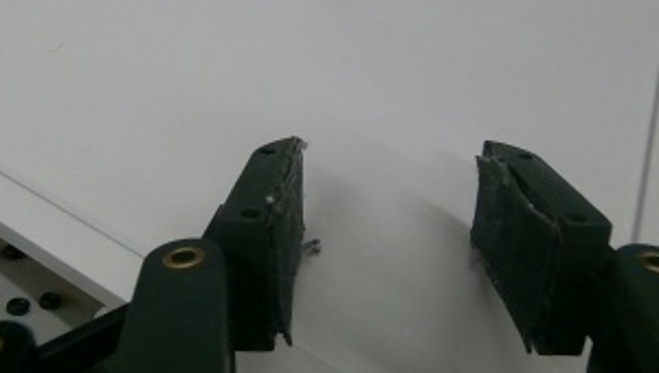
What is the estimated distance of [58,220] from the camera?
109mm

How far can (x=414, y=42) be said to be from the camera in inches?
6.07

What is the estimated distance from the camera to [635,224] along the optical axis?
0.113 meters

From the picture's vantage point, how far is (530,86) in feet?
0.471

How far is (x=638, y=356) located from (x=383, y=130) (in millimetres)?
88

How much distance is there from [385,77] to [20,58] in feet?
0.357

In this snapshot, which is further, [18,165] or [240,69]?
[240,69]

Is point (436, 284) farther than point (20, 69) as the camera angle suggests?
No

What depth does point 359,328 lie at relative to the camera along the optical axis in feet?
0.334

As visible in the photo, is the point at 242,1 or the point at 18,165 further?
the point at 242,1

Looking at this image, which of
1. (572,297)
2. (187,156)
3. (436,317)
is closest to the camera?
(572,297)

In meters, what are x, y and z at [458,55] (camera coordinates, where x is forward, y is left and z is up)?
(0.151, -0.042, 0.042)

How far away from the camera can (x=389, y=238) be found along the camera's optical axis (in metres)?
0.113

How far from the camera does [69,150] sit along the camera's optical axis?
0.125 meters

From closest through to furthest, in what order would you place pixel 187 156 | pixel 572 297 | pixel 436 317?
pixel 572 297
pixel 436 317
pixel 187 156

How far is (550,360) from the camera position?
0.277ft

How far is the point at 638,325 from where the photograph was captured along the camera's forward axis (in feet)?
0.184

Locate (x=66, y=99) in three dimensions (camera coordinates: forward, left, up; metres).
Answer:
(0.134, 0.073, 0.024)

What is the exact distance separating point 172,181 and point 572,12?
0.488 ft

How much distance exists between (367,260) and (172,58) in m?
0.087

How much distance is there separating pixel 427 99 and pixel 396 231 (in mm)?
46

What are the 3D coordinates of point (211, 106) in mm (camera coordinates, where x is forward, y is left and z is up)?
(135, 33, 23)

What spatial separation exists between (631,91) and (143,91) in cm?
14.7
